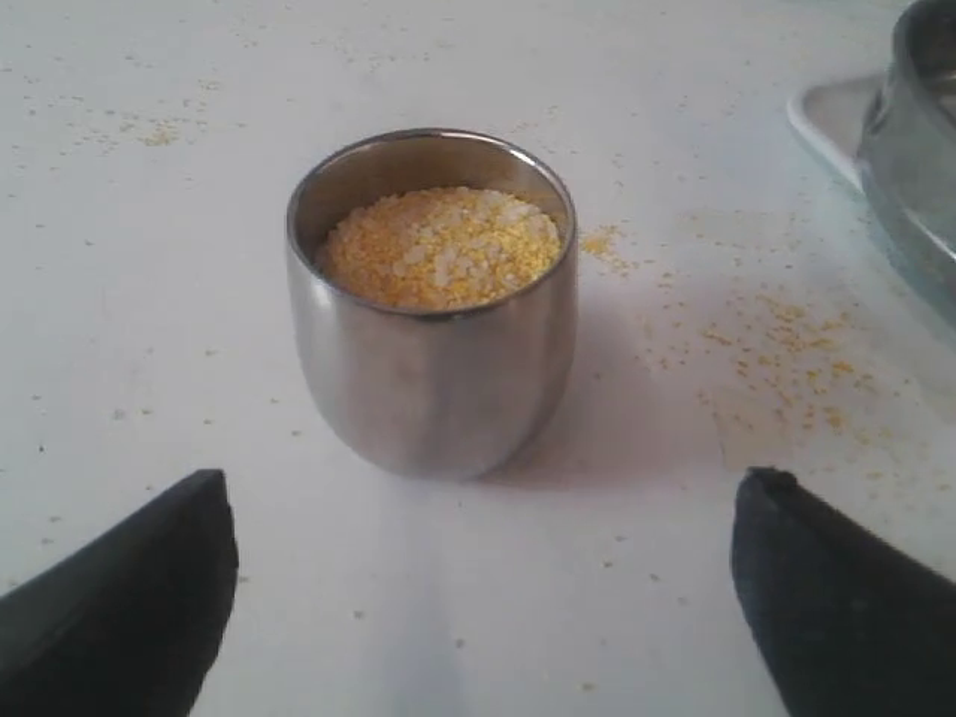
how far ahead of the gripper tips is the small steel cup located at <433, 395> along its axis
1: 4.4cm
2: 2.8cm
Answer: 1: 4.4cm
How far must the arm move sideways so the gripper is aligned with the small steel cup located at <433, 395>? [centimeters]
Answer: 1.1cm left.
